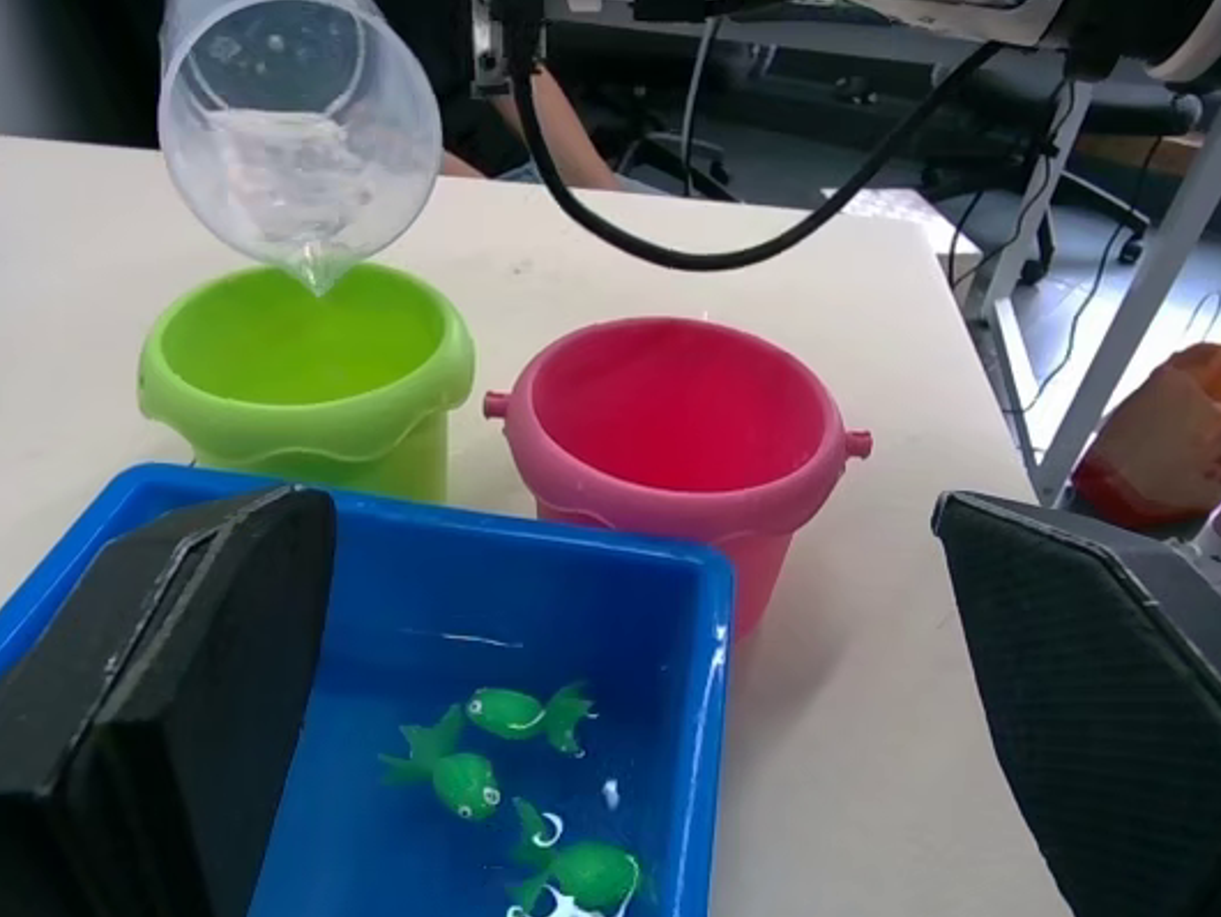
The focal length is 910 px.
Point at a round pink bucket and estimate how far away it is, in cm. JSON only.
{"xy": [666, 427], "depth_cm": 37.3}
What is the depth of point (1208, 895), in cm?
6.1
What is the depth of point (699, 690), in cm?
24.1
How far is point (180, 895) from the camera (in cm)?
6.5
